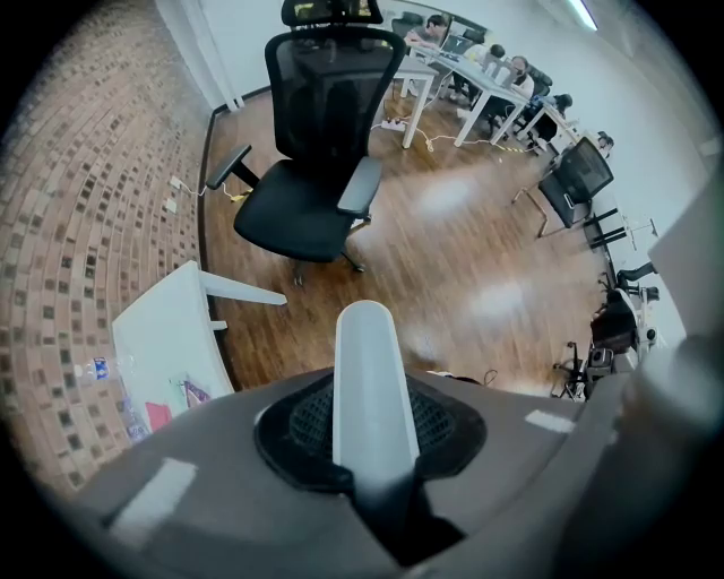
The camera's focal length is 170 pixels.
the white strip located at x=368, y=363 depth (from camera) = 2.4 inches
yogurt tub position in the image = No yogurt tub in view
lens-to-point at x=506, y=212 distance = 52.7 inches
